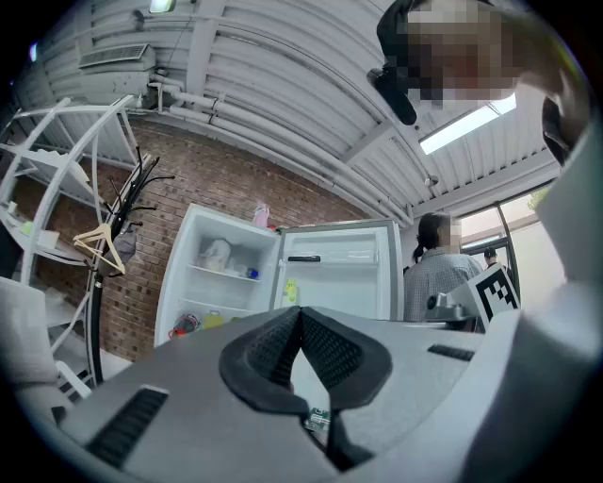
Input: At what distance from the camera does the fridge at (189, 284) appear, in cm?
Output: Approximately 74.5 cm.
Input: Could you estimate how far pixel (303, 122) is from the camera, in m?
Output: Approximately 1.369 m.
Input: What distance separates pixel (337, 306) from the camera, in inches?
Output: Approximately 17.7 in.
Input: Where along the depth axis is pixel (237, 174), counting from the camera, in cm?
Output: Approximately 130.2 cm.
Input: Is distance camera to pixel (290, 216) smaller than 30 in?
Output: Nope.
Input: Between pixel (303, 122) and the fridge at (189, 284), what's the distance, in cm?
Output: Approximately 190.0 cm.
